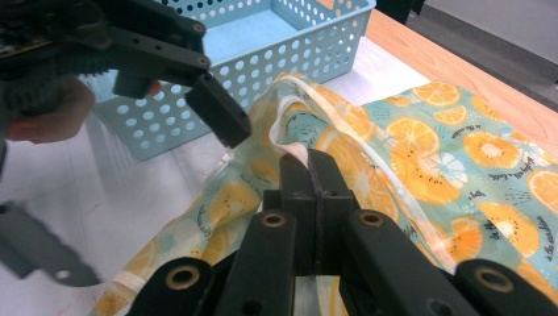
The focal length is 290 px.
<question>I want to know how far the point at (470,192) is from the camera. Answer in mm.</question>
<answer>Approximately 242 mm</answer>
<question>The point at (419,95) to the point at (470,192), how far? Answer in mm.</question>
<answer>Approximately 121 mm</answer>
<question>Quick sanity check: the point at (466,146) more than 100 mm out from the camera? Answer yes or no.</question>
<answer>Yes</answer>
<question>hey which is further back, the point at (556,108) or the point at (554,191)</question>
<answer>The point at (556,108)</answer>
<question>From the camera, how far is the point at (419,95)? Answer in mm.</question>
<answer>Approximately 312 mm</answer>
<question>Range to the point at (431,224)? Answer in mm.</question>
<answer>Approximately 226 mm</answer>
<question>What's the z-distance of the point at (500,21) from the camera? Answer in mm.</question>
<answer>Approximately 1348 mm</answer>
